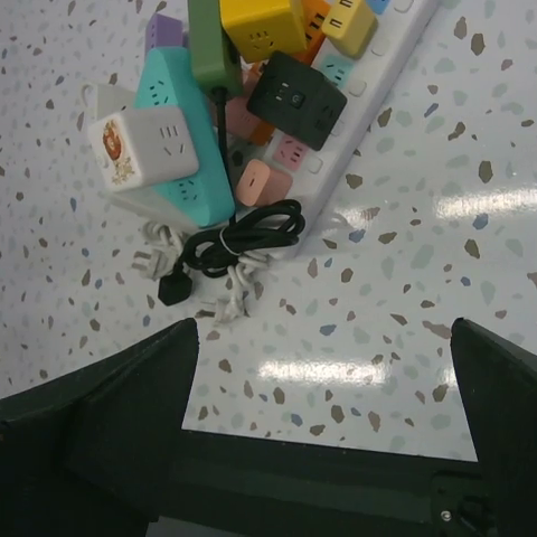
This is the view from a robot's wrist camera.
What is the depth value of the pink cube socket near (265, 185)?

Roughly 0.411 m from the viewpoint.

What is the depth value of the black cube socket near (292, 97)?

Roughly 0.378 m from the viewpoint.

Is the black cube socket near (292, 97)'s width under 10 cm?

Yes.

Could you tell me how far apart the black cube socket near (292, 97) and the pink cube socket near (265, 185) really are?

About 0.081 m, straight-line.

